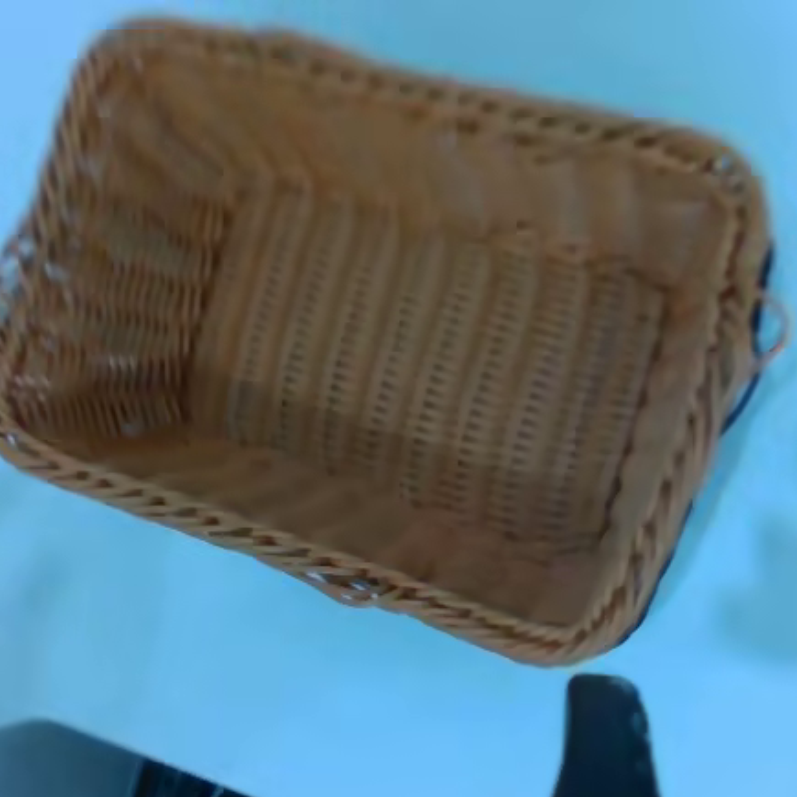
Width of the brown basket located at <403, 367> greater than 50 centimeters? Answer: nope
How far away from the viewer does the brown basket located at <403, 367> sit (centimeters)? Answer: 56.8
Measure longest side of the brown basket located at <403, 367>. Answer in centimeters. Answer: 31.7
